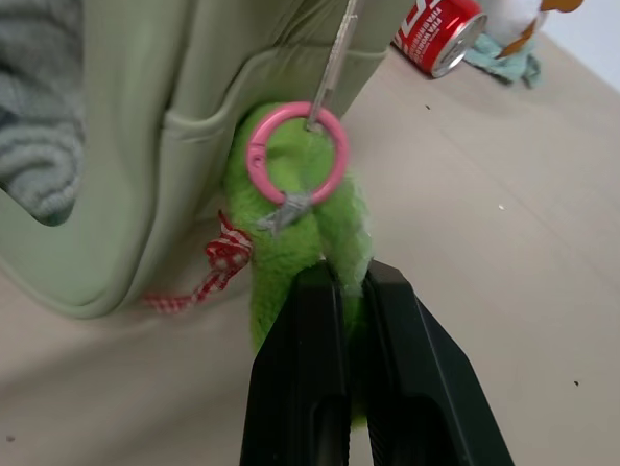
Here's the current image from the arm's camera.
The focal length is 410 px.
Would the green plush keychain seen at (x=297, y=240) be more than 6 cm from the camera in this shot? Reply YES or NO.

YES

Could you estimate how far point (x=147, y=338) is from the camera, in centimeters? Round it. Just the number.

12

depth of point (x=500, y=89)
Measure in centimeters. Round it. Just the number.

35

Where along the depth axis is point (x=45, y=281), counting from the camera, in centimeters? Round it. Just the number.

12

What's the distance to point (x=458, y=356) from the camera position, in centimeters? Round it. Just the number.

7

